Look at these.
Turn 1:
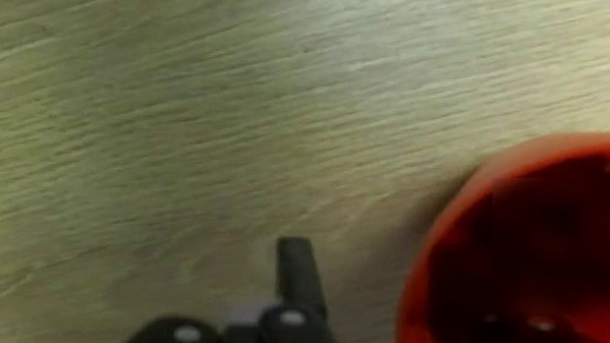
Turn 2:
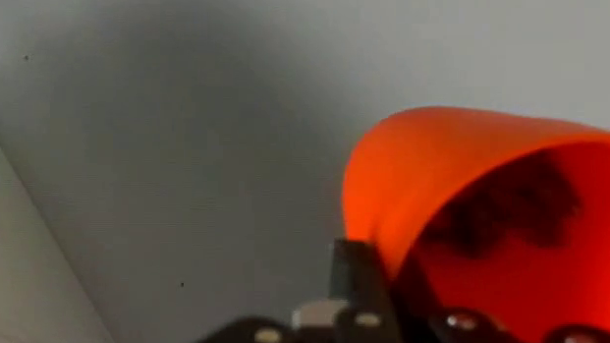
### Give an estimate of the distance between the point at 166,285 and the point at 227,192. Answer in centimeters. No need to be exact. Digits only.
12

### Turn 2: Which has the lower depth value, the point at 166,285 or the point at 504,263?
point at 504,263

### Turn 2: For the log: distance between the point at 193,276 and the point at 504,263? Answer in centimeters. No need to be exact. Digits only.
57

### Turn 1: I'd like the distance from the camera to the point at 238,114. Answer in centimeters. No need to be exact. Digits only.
25

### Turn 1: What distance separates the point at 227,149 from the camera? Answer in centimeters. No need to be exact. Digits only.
26

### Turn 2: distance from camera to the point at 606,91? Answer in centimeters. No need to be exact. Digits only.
74

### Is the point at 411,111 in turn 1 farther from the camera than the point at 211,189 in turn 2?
No.

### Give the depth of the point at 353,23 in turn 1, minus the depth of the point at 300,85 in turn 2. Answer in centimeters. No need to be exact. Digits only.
-57

